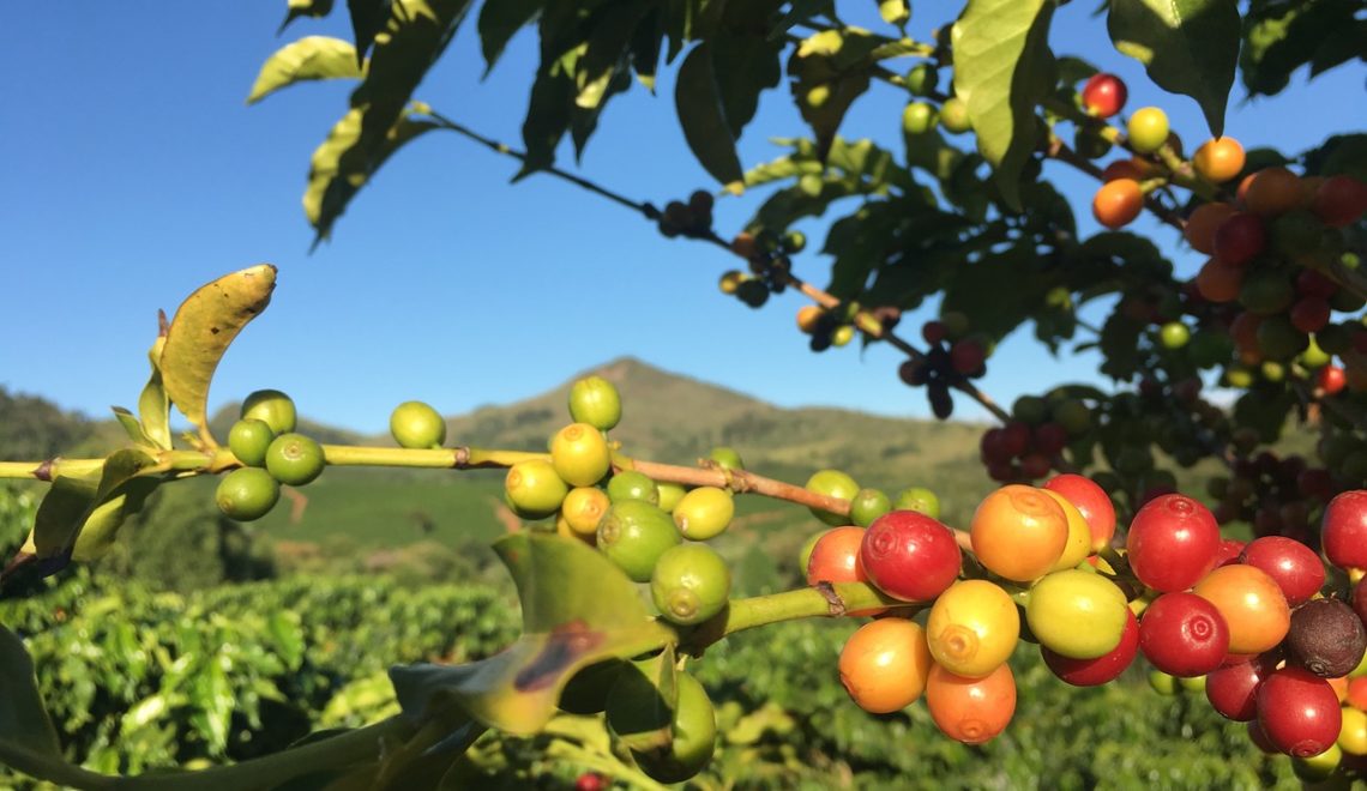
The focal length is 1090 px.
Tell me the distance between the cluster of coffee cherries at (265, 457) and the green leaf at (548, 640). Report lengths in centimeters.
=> 11.3cm.
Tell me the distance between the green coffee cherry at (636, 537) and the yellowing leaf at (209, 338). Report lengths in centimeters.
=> 10.8cm.
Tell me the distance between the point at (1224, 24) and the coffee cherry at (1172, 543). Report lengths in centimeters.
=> 12.2cm.
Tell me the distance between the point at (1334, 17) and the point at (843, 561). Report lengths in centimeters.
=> 26.2cm.
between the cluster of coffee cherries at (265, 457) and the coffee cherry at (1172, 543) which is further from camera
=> The cluster of coffee cherries.
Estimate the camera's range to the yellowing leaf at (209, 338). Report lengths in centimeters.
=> 23.3cm.
